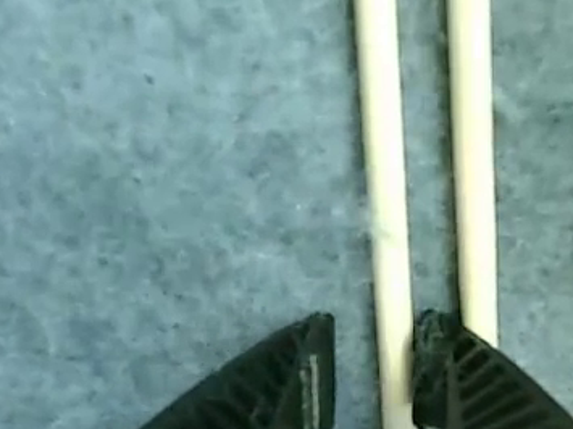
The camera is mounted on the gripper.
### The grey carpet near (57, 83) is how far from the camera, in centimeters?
Roughly 11.1 centimeters from the viewpoint.

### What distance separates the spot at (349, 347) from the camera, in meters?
About 0.122 meters from the camera.

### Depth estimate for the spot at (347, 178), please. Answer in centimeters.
It's 11.2 centimeters away.

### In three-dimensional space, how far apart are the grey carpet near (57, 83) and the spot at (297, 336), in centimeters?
Close to 5.2 centimeters.

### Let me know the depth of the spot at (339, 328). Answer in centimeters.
It's 12.1 centimeters away.

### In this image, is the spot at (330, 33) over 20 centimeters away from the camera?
Nope

